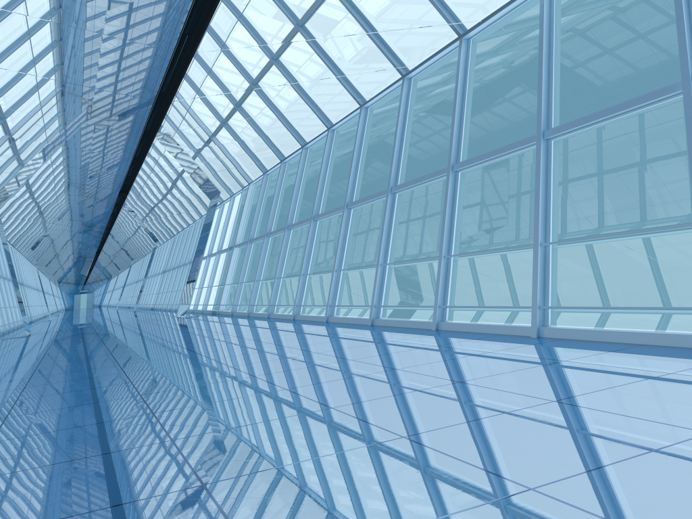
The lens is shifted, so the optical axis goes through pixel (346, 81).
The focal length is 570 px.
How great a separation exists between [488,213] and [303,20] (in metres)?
38.9

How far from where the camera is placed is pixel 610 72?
53.3 metres

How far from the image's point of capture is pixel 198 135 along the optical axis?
1140 cm

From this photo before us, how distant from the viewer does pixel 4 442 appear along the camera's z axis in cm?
371

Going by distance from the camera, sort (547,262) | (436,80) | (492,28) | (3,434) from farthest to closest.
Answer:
(492,28) > (436,80) > (547,262) > (3,434)

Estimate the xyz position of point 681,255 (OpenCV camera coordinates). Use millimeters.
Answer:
(28595, 14820, 48761)

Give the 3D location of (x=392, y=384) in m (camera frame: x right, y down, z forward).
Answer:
(0.35, 2.28, 4.31)

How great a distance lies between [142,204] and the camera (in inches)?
745

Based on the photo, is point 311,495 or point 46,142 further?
point 46,142

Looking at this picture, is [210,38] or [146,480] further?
[210,38]

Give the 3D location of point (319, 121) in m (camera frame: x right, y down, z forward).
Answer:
(-0.62, 0.97, 13.59)

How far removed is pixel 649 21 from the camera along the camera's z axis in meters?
55.1

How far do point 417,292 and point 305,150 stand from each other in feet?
73.4

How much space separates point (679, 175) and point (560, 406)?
56261 mm

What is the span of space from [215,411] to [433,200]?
121ft

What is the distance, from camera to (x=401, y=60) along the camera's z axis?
400 inches

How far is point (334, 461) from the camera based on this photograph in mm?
2650

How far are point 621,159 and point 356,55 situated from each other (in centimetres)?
4868

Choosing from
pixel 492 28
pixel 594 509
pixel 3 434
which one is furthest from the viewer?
pixel 492 28

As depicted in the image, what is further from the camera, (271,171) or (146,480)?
(271,171)

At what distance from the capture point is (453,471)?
2364 mm

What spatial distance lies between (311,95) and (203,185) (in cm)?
926

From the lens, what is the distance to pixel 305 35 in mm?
7520
